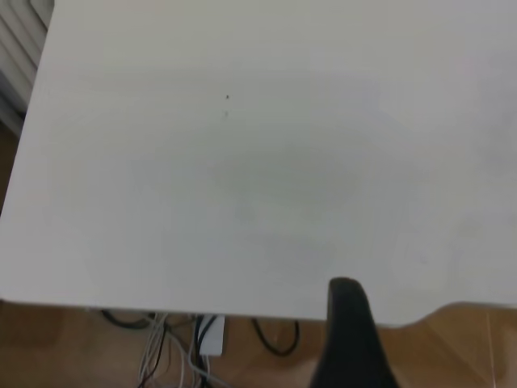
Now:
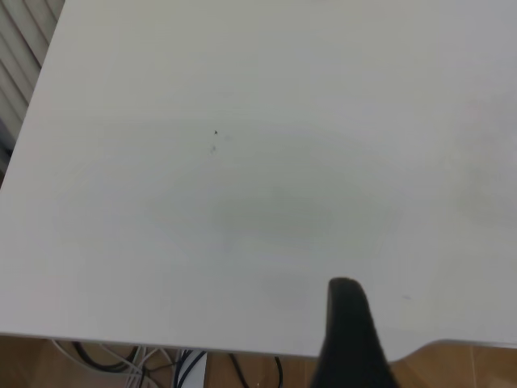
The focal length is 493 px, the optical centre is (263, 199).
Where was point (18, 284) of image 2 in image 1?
[40, 254]
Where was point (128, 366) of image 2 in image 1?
[149, 323]
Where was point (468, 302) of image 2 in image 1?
[482, 265]
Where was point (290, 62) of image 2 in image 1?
[301, 21]
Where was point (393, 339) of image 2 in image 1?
[408, 302]
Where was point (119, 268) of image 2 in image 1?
[136, 237]
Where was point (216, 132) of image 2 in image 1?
[227, 97]
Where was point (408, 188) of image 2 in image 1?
[423, 151]
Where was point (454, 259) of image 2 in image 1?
[469, 221]
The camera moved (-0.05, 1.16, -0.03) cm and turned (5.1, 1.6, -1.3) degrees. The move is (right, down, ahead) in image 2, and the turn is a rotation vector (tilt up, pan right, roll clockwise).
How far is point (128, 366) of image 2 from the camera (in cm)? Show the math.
Same point in image 1: (149, 323)
Lens distortion: small
Corrected for the turn = (149, 323) rotated by (-5.1, -1.6, 1.3) degrees = (128, 369)
Shift in y = 369 − 366 = 3 px, too small to triangulate
Estimated depth ≈ 155.6 cm
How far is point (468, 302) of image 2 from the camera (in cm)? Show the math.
Same point in image 1: (482, 265)
Lens distortion: small
Corrected for the turn = (482, 265) rotated by (-5.1, -1.6, 1.3) degrees = (467, 314)
Shift in y = 314 − 302 = 12 px
Pixels from centre = 314 − 199 = 115 px
Depth = (focal length × move down − pixels from centre × move ahead) / shift = (493 × 1.16 − 115 × (-0.03)) / 12 = (571.88 − (-3.45)) / 12 = 575.33 / 12 = 47.9 cm
